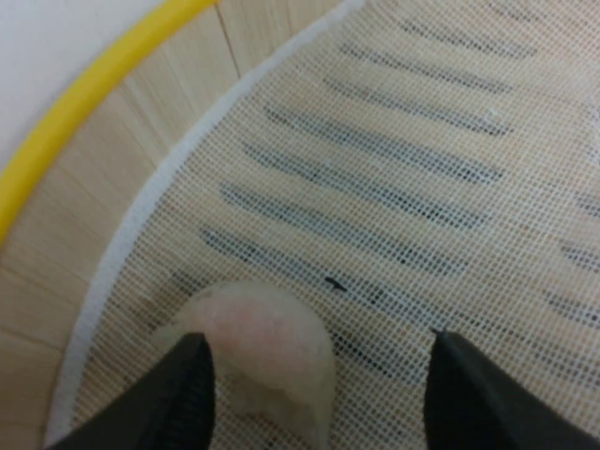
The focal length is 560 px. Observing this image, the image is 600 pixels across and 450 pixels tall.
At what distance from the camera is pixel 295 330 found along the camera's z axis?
13.1 cm

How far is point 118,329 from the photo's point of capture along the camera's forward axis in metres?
0.140

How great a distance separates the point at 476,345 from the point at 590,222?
44mm

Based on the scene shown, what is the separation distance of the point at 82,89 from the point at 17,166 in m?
0.022

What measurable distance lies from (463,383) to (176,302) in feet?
0.249

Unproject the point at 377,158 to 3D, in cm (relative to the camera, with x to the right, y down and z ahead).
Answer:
(2.1, -1.8, 15.3)

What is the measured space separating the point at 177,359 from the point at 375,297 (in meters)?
0.055

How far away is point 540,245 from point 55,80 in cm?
12.0

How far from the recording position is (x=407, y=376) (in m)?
0.127

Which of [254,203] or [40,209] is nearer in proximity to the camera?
[40,209]

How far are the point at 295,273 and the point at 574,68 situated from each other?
9.7 cm

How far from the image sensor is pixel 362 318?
135mm

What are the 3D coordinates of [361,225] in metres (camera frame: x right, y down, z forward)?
(0.016, 0.000, 0.145)

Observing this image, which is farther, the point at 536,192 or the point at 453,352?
the point at 536,192

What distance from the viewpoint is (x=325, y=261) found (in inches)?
5.59

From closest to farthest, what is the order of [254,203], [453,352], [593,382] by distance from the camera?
[453,352] < [593,382] < [254,203]

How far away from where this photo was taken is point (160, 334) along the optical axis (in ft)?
0.447

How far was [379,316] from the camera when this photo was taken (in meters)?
0.135

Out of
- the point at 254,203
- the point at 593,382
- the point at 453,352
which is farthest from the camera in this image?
the point at 254,203

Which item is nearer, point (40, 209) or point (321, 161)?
point (40, 209)

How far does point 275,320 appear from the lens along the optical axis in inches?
5.19

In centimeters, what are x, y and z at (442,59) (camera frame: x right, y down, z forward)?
(4.1, -4.8, 16.4)

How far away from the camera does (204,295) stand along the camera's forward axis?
13.7 cm
